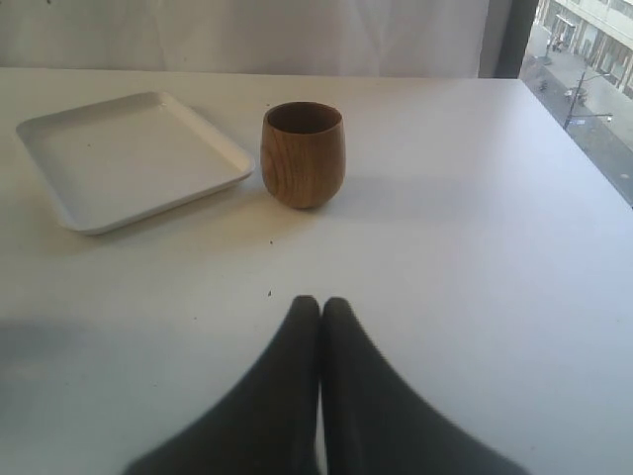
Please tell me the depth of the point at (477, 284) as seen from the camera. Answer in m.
0.389
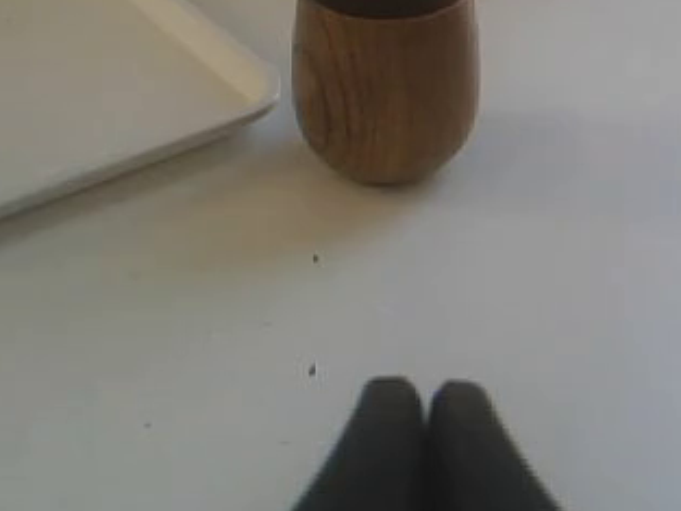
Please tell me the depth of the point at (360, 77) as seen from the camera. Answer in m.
0.422
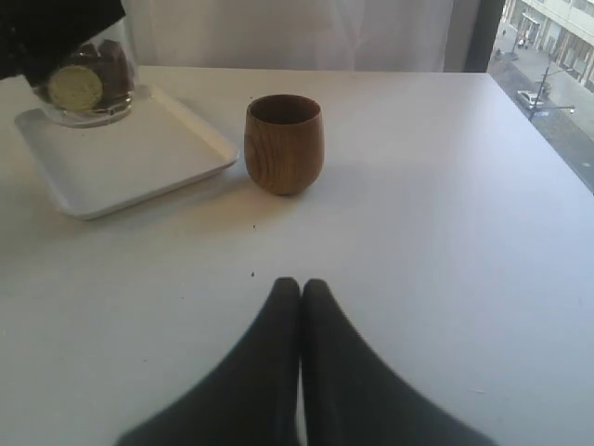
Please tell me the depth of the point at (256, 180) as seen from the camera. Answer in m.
0.469
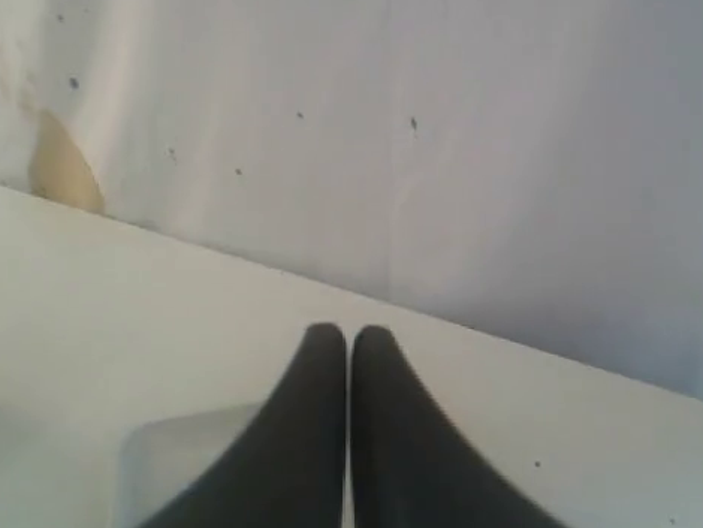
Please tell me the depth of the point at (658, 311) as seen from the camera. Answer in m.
0.555
